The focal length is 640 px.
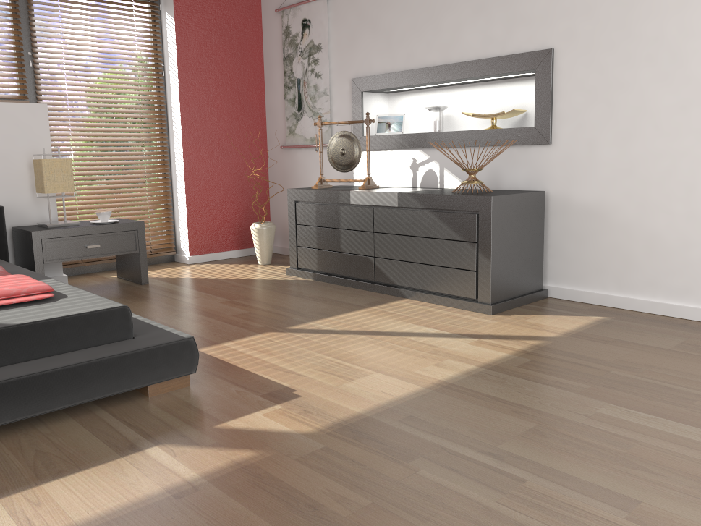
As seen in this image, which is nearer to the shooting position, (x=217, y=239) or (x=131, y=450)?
(x=131, y=450)

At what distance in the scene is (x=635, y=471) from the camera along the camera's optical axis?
1.66m

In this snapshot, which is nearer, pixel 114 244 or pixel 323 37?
pixel 114 244

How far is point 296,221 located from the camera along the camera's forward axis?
4.43 m

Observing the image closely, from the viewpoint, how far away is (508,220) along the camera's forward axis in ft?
10.9

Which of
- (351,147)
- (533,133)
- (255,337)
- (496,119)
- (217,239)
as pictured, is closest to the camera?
(255,337)

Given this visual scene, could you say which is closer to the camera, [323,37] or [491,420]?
[491,420]

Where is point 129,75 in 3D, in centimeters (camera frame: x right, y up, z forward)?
(-168, 142, 487)

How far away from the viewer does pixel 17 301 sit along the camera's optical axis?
2.32m

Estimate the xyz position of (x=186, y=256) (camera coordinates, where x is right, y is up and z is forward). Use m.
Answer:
(-1.31, 0.05, 5.11)

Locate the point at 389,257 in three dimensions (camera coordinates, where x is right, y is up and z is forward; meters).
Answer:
(0.23, 0.03, 3.79)

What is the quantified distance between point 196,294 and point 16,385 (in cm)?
204

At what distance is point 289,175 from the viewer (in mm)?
5322

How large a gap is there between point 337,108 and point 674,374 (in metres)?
3.16

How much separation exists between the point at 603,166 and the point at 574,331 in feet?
3.13

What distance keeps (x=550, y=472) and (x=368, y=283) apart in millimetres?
2338

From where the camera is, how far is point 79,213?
466cm

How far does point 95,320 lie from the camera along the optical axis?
2228mm

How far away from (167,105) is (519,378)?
12.4ft

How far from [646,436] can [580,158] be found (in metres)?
1.93

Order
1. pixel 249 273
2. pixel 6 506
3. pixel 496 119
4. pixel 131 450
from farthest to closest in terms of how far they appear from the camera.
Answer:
pixel 249 273 → pixel 496 119 → pixel 131 450 → pixel 6 506

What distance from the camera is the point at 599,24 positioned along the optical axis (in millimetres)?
3258

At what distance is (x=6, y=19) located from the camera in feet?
13.9
